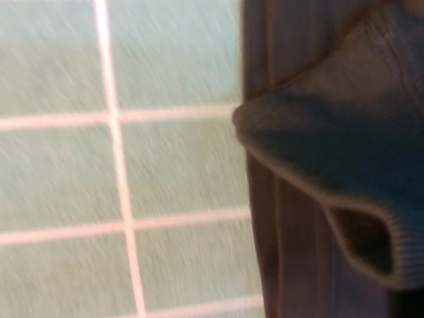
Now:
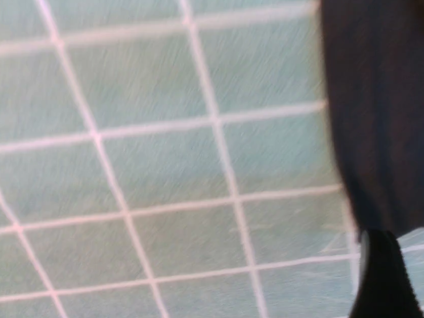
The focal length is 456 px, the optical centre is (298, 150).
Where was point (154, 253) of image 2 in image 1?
out of view
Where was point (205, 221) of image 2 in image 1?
out of view
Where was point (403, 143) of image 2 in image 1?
out of view
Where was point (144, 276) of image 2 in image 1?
out of view
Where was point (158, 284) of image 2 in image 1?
out of view
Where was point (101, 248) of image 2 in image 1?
out of view
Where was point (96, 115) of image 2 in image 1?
out of view
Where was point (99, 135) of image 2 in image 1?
out of view
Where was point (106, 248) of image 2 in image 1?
out of view
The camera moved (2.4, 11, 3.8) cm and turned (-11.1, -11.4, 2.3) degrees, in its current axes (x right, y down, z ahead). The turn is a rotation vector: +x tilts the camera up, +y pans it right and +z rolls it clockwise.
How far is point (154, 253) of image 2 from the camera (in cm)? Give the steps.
In image 1: out of view, so can't triangulate
Depth by eye ≈ 21.1 cm
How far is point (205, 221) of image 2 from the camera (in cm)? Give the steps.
In image 1: out of view, so can't triangulate
Depth by eye ≈ 20.4 cm
